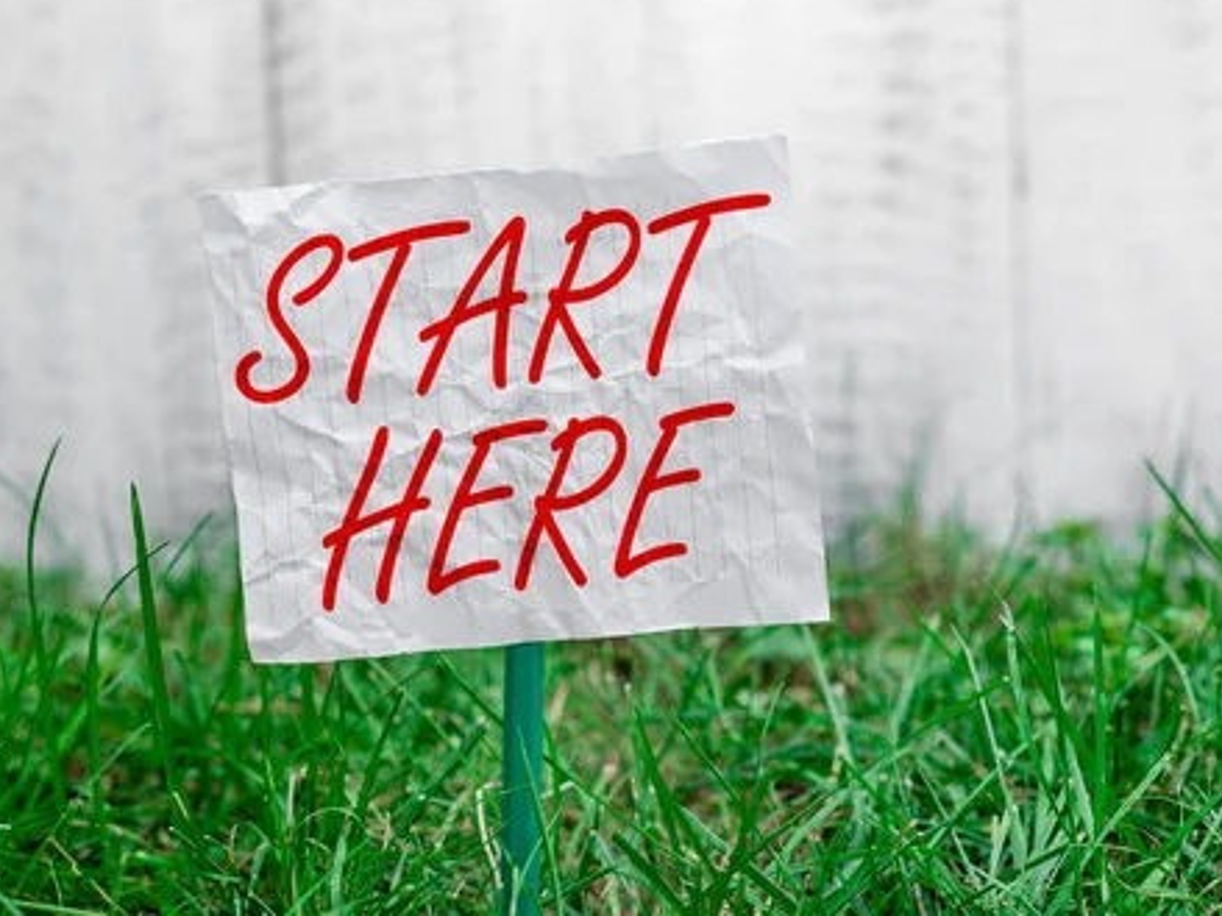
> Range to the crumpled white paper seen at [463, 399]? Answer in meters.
I'd estimate 0.440 m.
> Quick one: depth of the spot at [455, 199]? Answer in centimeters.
Its depth is about 43.8 cm.
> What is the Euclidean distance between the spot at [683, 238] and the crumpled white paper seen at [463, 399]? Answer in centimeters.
About 5.4 cm.
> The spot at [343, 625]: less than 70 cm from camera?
Yes.
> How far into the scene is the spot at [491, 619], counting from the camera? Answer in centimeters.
Estimated at 43.9 cm.
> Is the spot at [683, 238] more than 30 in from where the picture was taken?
No.
